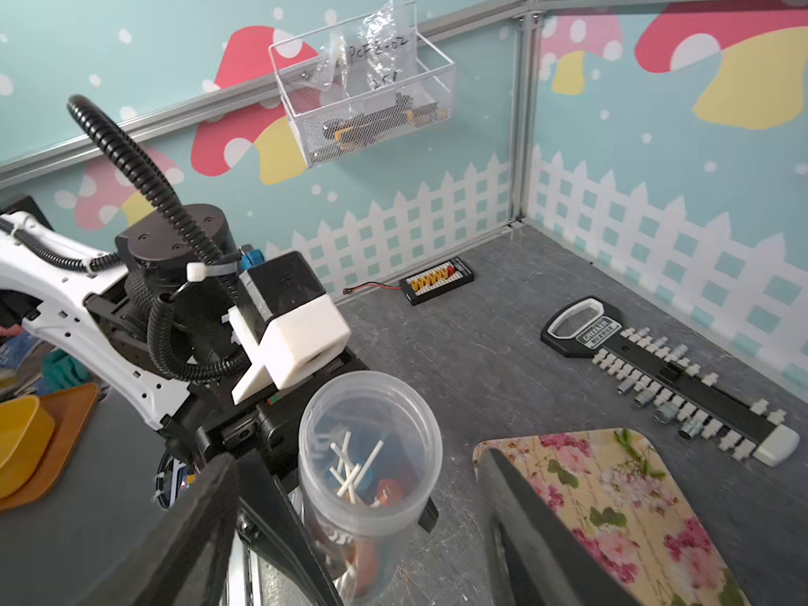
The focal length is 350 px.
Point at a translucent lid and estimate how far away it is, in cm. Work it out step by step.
Position in the image: (369, 405)
Edges: (299, 453), (441, 453)
Size in pixels = 441 - 299 = 142 px
True size ≈ 5.5 cm
Depth = focal length * true size / size in pixels = 350 * 5.5 / 142 = 13.6 cm
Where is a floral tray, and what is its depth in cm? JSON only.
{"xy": [601, 478], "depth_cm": 43.3}
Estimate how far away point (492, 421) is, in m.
0.518
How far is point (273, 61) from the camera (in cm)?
54.6
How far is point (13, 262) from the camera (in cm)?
33.1
